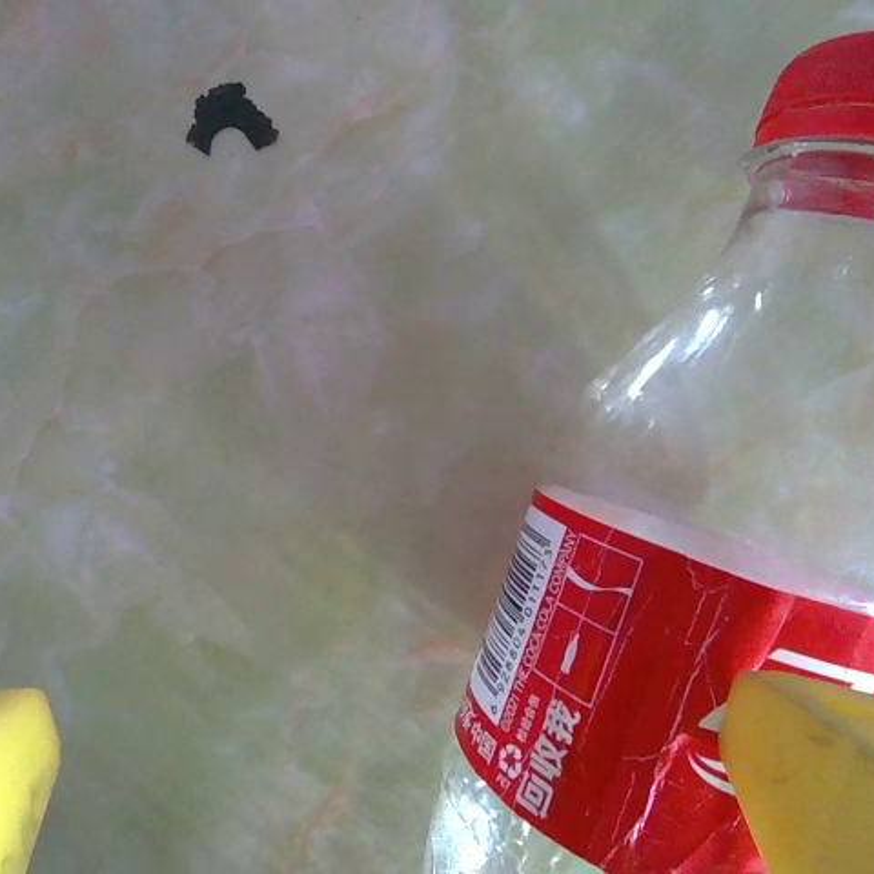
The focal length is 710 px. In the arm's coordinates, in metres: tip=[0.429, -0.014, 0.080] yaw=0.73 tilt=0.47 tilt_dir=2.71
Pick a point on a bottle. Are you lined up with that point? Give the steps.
Bottle: at (749, 514)
Going straight down, the gripper lands at: (447, 596)
Gap right in the picture ≈ 0.063 m
Gap up in the picture ≈ 0.018 m
Picture right, in the arm's axes = (cos(yaw), sin(yaw)) = (cos(0.73), sin(0.73)) = (0.745, 0.667)
Picture up, in the arm's axes = (-sin(yaw), cos(yaw)) = (-0.667, 0.745)
Move = gap right × picture right + gap up × picture up = 0.063 × (0.745, 0.667) + 0.018 × (-0.667, 0.745) = (0.035, 0.055) m
Target = tip + move = (0.429, -0.014) + (0.035, 0.055) = (0.464, 0.041) m
Length of the move = √(0.035² + 0.055²) = 0.065 m
Lined up (within 0.02 m)? 0.065 ≥ 0.02, so no
